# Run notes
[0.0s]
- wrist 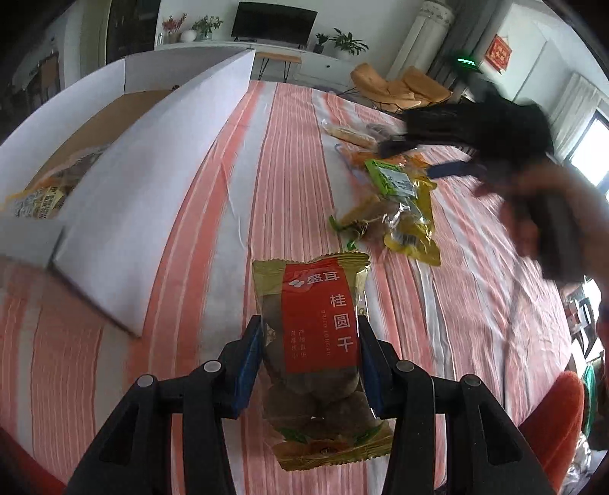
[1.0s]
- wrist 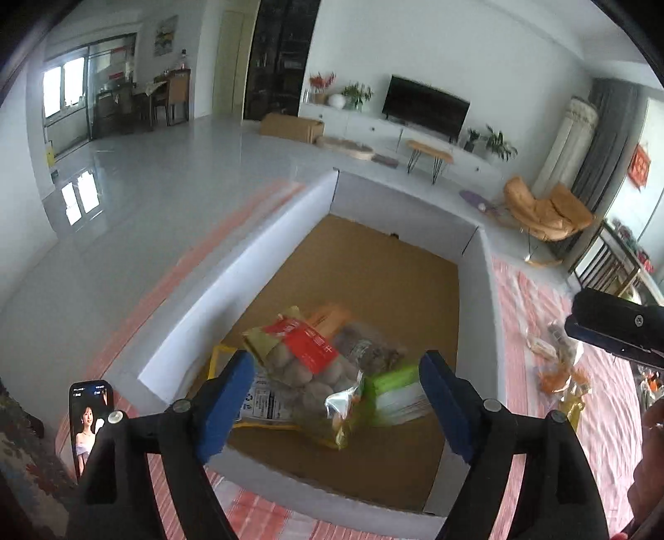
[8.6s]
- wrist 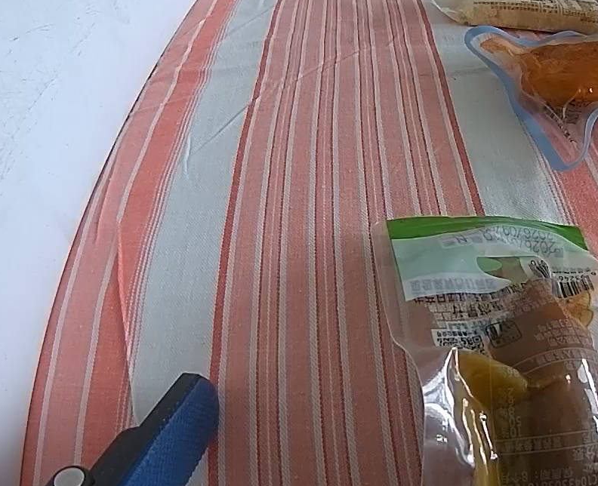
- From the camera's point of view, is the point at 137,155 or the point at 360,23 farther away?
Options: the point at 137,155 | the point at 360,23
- the point at 360,23
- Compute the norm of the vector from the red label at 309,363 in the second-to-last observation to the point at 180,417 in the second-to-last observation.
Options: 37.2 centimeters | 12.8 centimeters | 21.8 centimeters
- 12.8 centimeters
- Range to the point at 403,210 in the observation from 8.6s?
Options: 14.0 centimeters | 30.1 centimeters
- 14.0 centimeters
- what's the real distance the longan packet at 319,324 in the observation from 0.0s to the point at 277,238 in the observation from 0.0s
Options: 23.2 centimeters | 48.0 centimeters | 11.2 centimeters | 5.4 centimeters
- 11.2 centimeters
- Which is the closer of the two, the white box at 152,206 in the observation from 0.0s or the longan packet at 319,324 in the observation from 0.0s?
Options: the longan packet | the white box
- the longan packet
